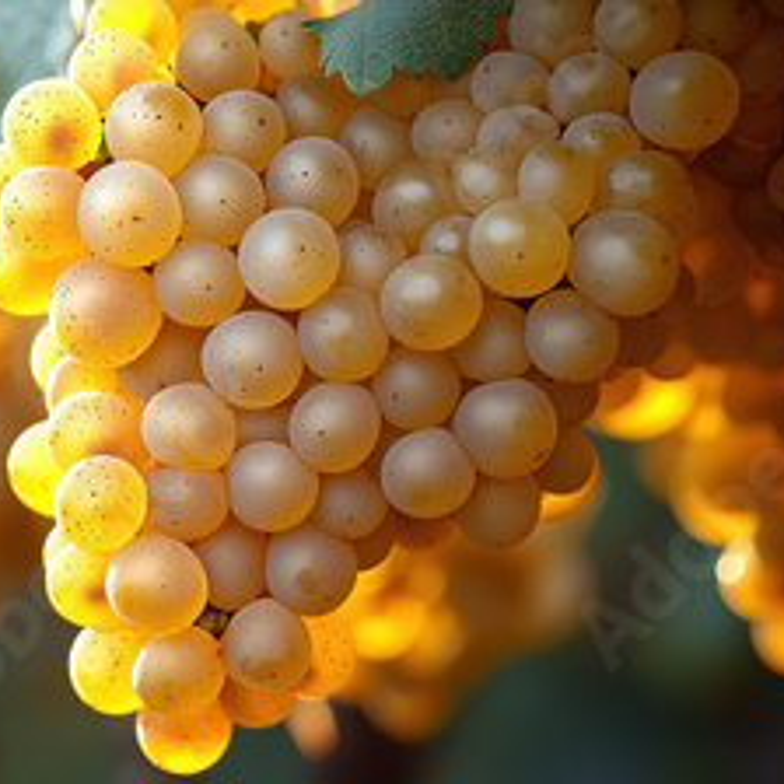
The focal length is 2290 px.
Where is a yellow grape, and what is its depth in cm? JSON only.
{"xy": [103, 313], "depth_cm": 31.9}
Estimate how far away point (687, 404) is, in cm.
36.7
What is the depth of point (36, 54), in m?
0.402
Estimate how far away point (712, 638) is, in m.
0.462
